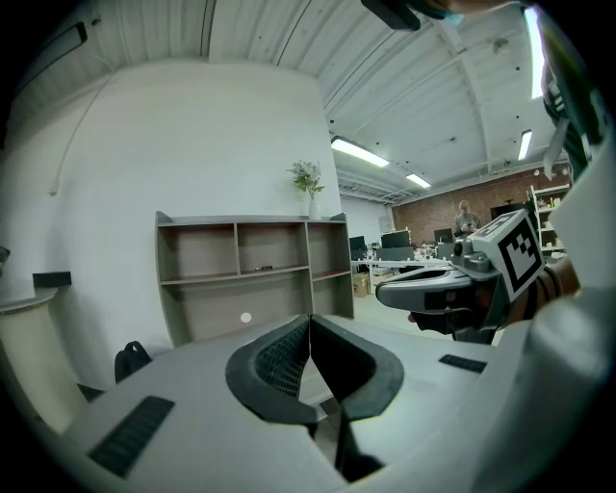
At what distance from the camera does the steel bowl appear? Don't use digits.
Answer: Not in view
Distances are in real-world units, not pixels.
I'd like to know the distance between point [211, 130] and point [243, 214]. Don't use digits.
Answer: Fifty-nine centimetres
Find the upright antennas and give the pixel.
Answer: No upright antennas visible
